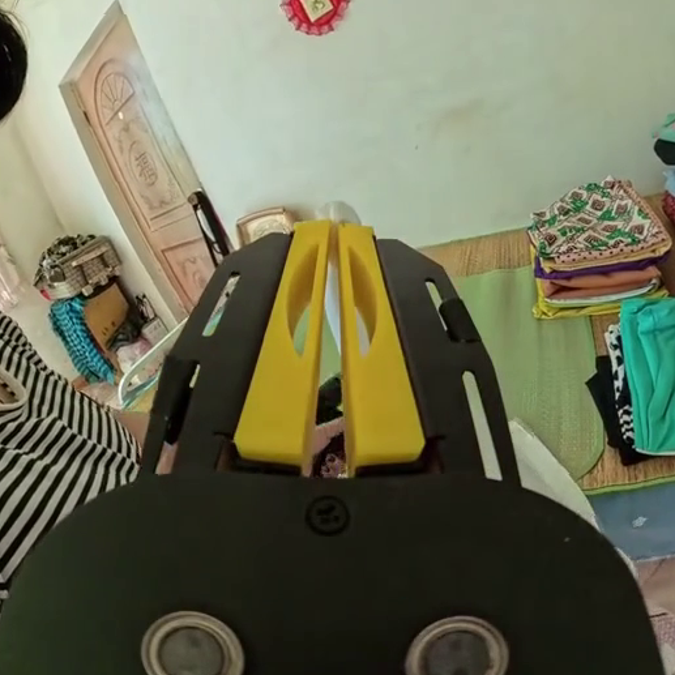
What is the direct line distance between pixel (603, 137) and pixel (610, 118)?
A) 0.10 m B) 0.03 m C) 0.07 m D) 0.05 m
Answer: C
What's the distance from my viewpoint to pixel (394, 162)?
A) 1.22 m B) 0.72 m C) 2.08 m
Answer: A
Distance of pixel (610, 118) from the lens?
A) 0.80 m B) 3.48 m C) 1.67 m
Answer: A
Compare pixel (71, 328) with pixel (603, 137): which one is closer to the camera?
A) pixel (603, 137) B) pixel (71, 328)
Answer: A
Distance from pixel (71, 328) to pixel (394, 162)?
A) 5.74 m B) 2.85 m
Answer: B
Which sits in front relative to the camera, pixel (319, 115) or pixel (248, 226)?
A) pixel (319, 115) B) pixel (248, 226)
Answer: A
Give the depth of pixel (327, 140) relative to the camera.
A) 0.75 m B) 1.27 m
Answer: B
